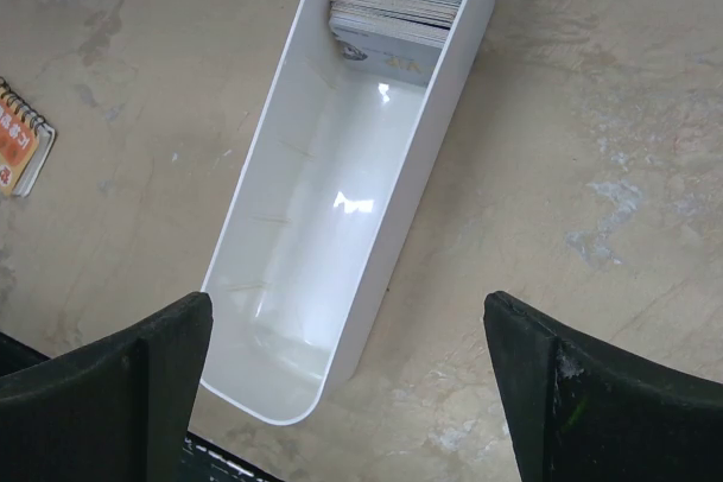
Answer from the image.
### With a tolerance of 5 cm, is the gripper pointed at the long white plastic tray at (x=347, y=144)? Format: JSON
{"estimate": false}

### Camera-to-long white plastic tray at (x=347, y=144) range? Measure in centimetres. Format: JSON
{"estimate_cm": 36.1}

